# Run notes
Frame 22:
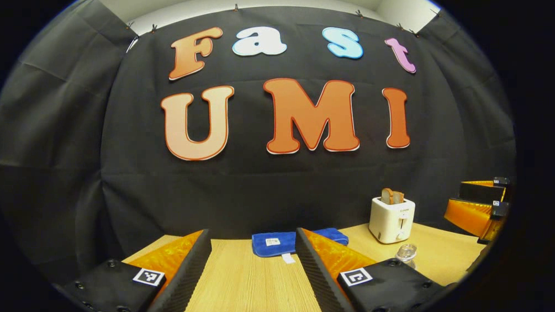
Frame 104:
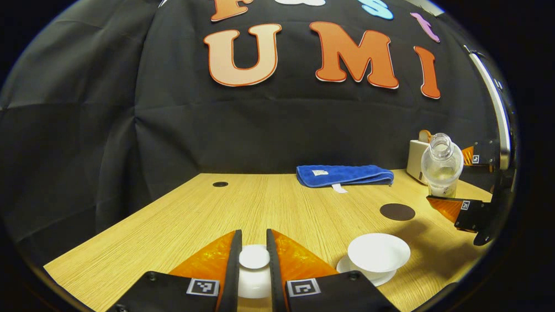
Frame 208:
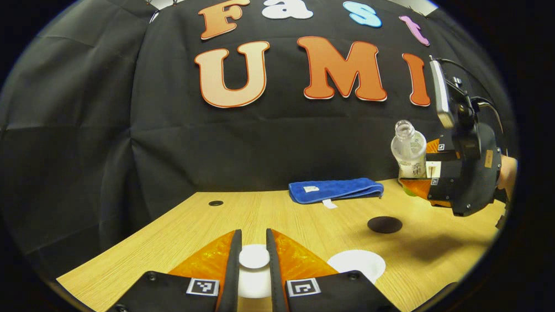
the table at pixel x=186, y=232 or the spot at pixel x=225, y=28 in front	The table at pixel x=186, y=232
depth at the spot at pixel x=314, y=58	57.8 cm
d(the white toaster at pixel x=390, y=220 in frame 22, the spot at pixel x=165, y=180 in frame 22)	80.9 cm
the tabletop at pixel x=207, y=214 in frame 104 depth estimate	35.4 cm
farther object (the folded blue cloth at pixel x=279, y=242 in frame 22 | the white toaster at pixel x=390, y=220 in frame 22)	The folded blue cloth
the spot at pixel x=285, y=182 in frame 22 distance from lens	61.8 cm
